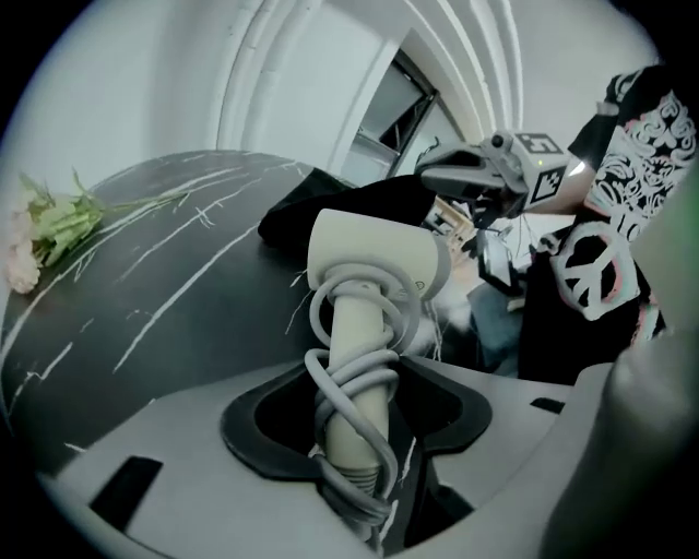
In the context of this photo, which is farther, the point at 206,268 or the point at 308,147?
the point at 308,147

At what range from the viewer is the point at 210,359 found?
0.266 feet

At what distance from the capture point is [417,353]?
0.516 ft

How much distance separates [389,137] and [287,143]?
4.596 feet

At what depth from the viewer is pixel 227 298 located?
0.373ft

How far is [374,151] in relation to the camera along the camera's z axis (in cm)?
139.0

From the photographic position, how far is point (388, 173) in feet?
5.559

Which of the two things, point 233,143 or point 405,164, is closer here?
point 233,143

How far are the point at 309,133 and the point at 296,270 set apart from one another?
1001mm

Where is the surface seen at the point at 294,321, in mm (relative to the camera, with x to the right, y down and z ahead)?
(-47, 35, 126)

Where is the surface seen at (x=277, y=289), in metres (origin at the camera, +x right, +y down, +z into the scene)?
(-0.067, 0.011, 0.140)

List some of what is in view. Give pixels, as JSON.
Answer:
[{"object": "cloth", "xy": [360, 201]}]

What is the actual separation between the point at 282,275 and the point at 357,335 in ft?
0.328

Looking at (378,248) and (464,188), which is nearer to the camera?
(378,248)

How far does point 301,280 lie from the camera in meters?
0.158

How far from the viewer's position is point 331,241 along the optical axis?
110 millimetres

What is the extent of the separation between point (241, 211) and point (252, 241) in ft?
0.233

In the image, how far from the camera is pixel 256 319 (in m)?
0.114
